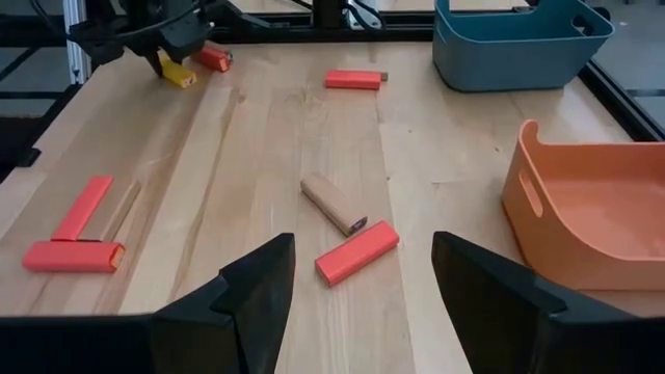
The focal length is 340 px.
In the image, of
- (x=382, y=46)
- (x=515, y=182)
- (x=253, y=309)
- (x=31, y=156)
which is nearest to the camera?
(x=253, y=309)

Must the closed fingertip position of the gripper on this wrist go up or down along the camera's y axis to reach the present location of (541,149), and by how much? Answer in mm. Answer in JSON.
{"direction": "up", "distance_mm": 57}

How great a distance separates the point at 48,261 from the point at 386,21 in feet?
1.835

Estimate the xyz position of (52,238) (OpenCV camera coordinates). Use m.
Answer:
(-0.251, 0.044, 0.296)

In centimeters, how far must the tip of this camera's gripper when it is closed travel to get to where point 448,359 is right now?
18.7

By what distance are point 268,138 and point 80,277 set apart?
8.91 inches

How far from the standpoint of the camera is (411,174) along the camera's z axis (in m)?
0.363

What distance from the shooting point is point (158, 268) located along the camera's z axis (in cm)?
29.2

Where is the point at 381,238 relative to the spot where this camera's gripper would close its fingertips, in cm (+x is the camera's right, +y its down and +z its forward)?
(3.1, 2.5, 18.7)

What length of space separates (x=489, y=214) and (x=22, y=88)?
63.5 cm

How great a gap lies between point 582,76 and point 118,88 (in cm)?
65.8

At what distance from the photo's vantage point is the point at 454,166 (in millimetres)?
369

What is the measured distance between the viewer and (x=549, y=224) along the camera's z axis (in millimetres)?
246

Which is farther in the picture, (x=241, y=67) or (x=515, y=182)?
(x=241, y=67)

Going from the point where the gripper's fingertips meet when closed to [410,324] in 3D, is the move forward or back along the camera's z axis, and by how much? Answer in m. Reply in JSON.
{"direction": "forward", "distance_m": 0.152}

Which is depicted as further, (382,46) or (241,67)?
(382,46)

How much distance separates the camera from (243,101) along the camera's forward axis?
17.64 inches

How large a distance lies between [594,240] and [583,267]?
0.093 metres

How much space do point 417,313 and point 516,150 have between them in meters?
0.163

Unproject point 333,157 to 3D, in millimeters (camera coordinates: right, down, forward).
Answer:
(-2, -35, 380)

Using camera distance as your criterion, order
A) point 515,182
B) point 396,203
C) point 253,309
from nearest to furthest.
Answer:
point 253,309 < point 515,182 < point 396,203

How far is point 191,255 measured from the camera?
0.988 feet

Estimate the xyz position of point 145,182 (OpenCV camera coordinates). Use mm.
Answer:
(-202, -7, 357)

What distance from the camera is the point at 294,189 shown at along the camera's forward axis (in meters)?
0.350

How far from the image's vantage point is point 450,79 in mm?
454

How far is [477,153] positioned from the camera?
1.253 feet

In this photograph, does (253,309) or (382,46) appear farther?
(382,46)
